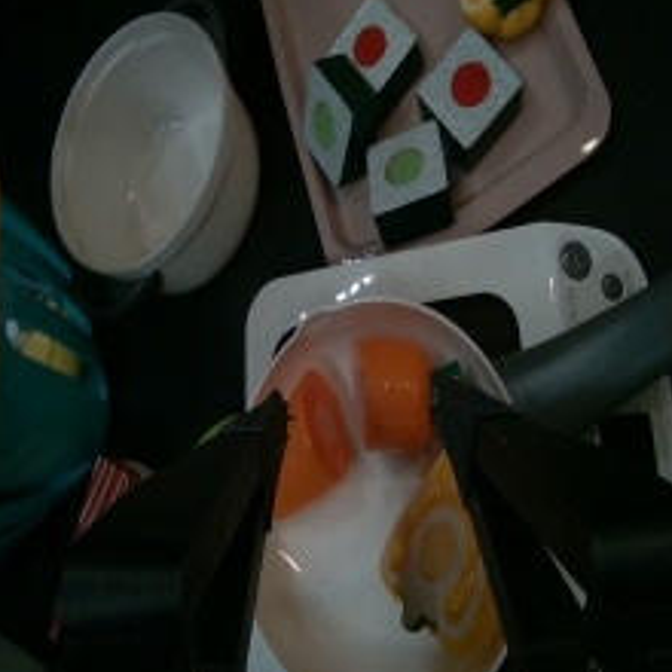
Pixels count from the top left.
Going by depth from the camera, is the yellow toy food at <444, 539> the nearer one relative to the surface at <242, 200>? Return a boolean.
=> true
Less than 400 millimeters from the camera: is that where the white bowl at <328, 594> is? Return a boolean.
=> true
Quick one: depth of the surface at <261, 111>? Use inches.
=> The surface at <261, 111> sits about 11.6 inches away.
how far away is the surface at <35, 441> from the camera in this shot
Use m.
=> It's about 0.230 meters away.
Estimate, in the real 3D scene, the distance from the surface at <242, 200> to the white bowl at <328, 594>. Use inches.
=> That's roughly 6.2 inches.
